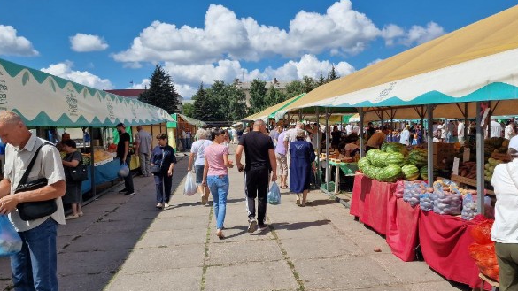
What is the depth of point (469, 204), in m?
4.502
